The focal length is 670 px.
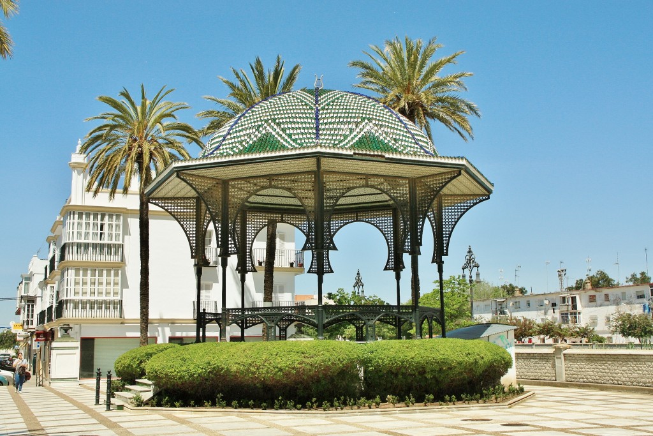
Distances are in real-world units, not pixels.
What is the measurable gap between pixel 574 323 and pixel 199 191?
2168 inches

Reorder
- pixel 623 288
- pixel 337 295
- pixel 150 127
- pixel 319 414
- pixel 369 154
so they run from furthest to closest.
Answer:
pixel 623 288 → pixel 337 295 → pixel 150 127 → pixel 369 154 → pixel 319 414

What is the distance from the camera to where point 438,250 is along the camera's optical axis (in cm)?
2244

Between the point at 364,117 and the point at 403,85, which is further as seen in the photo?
the point at 403,85

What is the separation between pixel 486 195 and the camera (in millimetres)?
22750

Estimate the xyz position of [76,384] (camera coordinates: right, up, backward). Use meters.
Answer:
(-12.27, -8.18, -32.91)

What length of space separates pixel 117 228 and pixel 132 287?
387cm

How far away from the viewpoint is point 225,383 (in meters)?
16.6

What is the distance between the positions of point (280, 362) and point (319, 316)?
2.84 meters

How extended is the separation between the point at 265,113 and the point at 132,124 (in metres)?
12.9

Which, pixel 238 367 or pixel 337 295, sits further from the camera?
pixel 337 295

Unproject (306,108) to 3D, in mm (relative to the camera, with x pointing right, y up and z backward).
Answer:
(-634, 3444, -21141)

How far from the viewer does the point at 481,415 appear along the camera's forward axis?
1586cm

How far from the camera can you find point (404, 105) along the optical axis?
100 ft

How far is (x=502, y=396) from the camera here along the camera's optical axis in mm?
18562

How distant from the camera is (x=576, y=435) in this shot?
493 inches

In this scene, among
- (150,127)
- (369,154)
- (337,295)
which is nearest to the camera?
(369,154)

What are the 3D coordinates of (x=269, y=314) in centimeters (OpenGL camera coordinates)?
(-164, -276, -1920)

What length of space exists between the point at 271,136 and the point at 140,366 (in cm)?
860

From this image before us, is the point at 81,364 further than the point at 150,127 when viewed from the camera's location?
Yes

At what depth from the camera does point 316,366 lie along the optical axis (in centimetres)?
1597

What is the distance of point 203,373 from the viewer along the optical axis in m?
16.5

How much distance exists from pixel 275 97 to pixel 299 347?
30.8 ft
